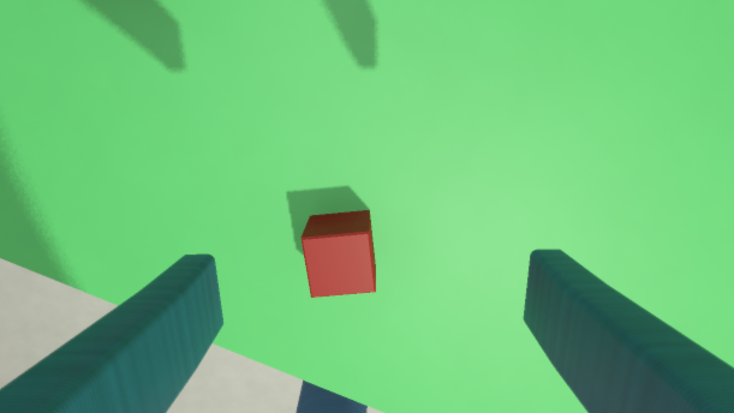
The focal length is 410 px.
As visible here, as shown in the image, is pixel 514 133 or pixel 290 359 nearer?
pixel 514 133

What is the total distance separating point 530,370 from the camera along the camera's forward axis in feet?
0.972

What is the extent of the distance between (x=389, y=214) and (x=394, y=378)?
12.7 cm

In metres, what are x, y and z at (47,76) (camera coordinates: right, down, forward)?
(-0.180, -0.074, 0.235)

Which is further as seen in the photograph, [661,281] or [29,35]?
[661,281]

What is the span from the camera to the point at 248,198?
0.257 meters

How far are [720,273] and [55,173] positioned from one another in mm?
426

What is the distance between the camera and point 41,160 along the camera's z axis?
0.821 feet

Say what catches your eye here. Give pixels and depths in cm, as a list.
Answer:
- block [339, 253]: 22.7 cm

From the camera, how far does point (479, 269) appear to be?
0.889 ft

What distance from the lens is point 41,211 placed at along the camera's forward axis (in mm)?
261

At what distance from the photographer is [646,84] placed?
0.764ft

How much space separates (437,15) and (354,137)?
0.263 feet

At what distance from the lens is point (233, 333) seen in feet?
0.946

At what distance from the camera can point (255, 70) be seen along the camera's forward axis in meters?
0.233

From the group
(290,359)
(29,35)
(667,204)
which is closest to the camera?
(29,35)

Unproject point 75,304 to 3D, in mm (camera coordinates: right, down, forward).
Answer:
(-962, 323, 1371)

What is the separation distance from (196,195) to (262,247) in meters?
0.052
